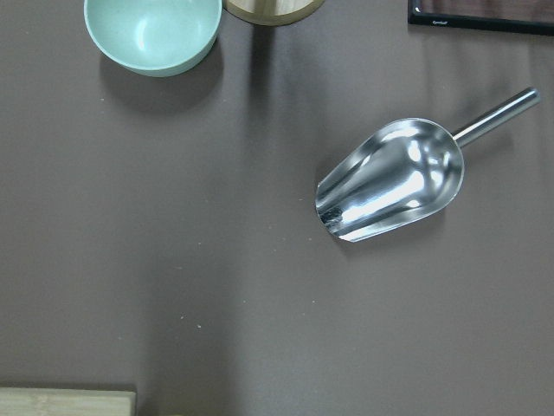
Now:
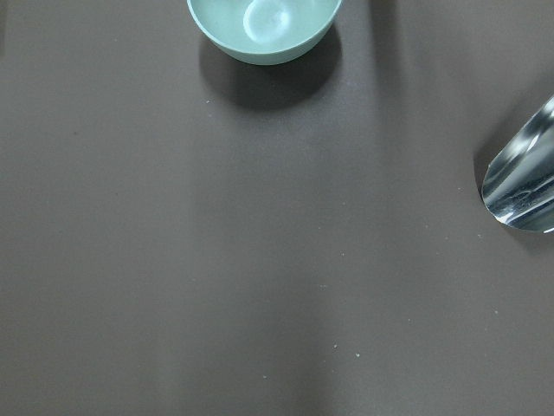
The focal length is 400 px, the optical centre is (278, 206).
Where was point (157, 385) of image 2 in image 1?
[27, 338]
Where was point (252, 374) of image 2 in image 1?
[110, 335]
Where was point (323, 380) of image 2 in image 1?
[168, 344]
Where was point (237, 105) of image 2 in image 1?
[127, 107]
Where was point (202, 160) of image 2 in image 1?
[90, 151]
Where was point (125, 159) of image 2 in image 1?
[22, 142]
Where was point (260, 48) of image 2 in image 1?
[150, 62]
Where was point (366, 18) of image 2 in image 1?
[247, 47]
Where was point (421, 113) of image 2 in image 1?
[279, 133]
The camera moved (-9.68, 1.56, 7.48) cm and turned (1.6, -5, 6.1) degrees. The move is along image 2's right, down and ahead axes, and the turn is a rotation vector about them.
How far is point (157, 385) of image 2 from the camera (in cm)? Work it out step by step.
Match in image 1: (27, 338)
Lens distortion: small
With the camera's turn undone = (27, 338) rotated by (-1.6, 5, -6.1) degrees = (86, 367)
Parallax in x = 86 - 157 = -71 px
Pixels from centre = 86 - 278 = -192 px
Depth = (focal length · move right - pixels from centre · move ahead) / parallax = (400 · (-9.68) - (-192) · 7.48) / (-71) = (-3872 - (-1436.16)) / (-71) = -2435.84 / (-71) = 34.3 cm
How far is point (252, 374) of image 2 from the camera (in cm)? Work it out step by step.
Match in image 1: (110, 335)
Lens distortion: small
With the camera's turn undone = (110, 335) rotated by (-1.6, 5, -6.1) degrees = (163, 358)
Parallax in x = 163 - 252 = -89 px
Pixels from centre = 163 - 278 = -115 px
Depth = (focal length · move right - pixels from centre · move ahead) / parallax = (400 · (-9.68) - (-115) · 7.48) / (-89) = (-3872 - (-860.2)) / (-89) = -3011.8 / (-89) = 33.8 cm
